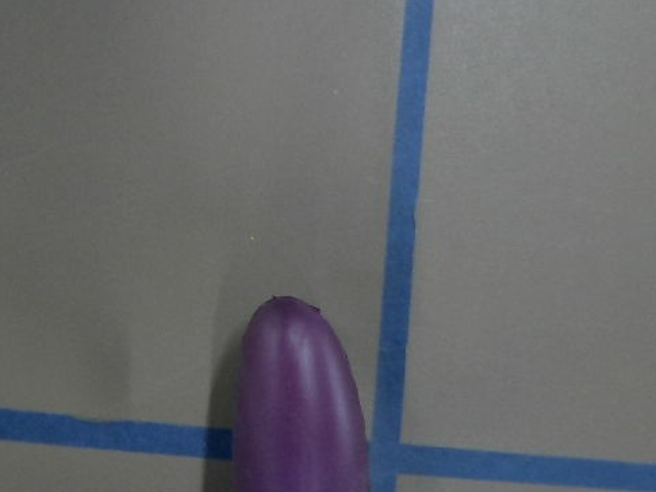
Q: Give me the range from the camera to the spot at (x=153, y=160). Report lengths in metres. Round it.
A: Around 0.21 m.
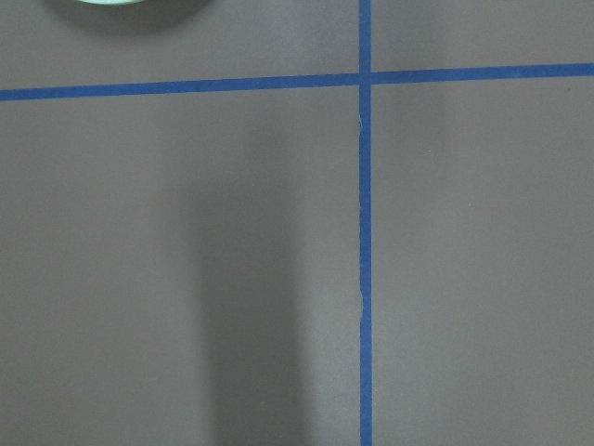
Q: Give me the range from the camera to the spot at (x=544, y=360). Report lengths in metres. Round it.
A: Around 0.37 m.
